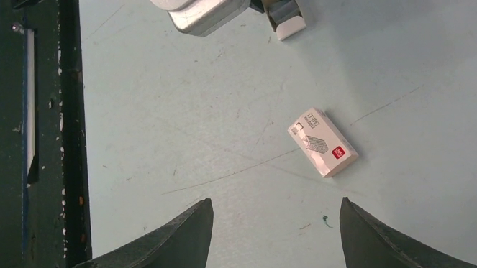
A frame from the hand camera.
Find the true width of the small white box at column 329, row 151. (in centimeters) 3.2 cm
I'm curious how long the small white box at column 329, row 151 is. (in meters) 0.056 m
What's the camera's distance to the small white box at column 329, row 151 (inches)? 9.8 in
